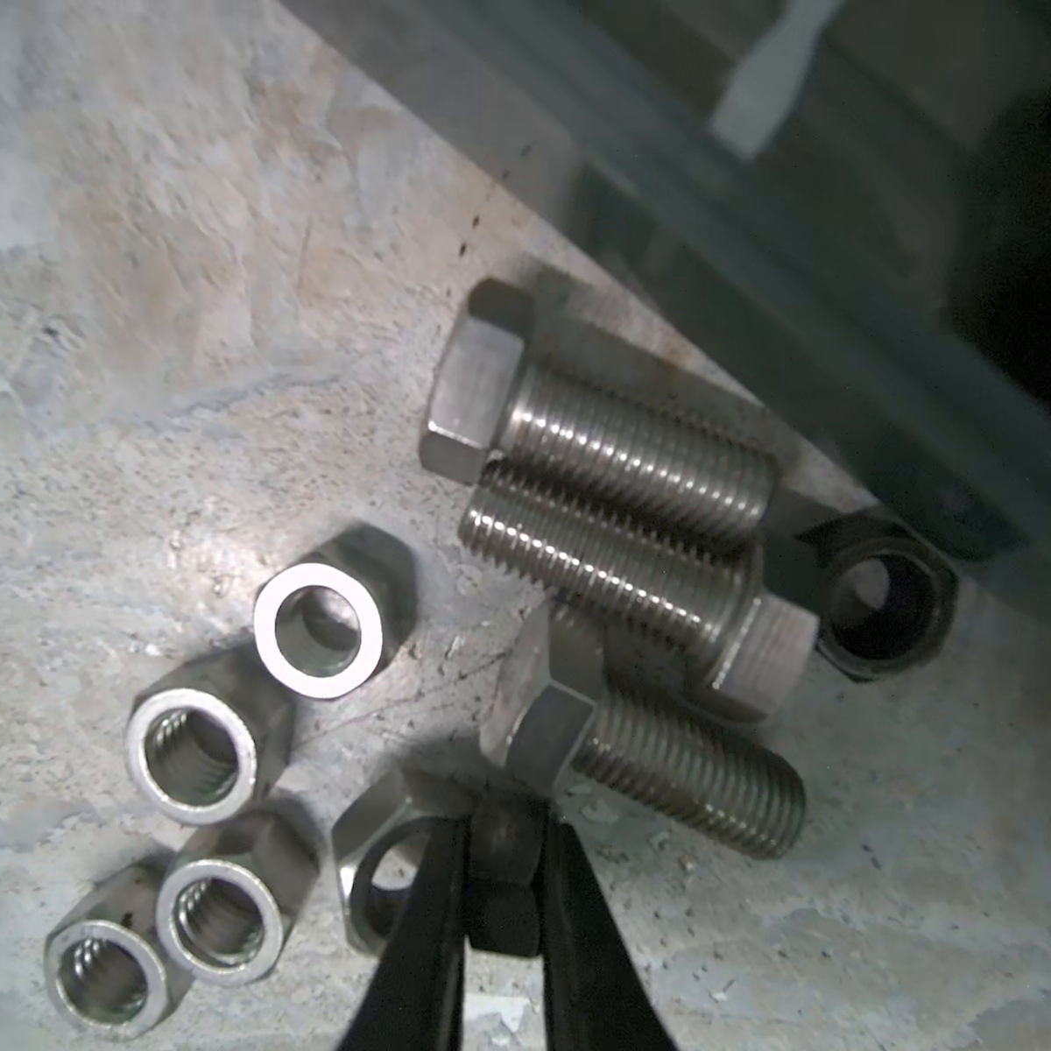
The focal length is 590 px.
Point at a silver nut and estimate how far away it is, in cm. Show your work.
Location: (245, 870)
Opposite edges: (171, 865), (294, 923)
Size in the image = sqrt((294 - 171)**2 + (923 - 865)**2) = 136 px
Physical size ~ 2.3 cm
Distance from the camera = focal length * physical size / size in the image = 590 * 2.3 / 136 = 10.0 cm
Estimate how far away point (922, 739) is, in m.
0.10
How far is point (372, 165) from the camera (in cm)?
9.3
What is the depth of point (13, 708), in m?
0.11
